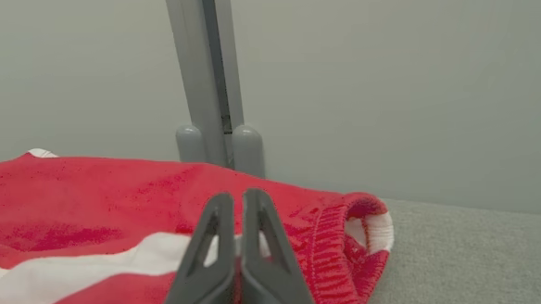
The point at (503,77) vs the point at (56,25), which is nearer the lens?
The point at (503,77).

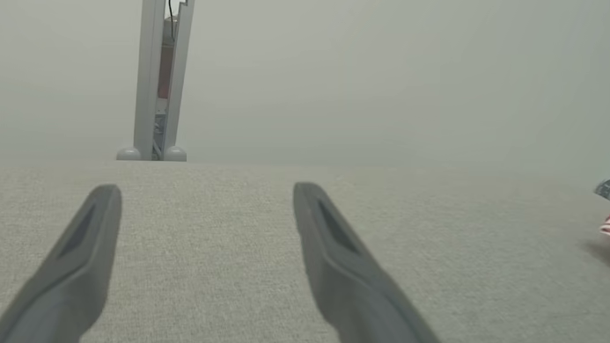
The point at (293,89) vs the point at (43,27), which is nearer the lens?
The point at (43,27).

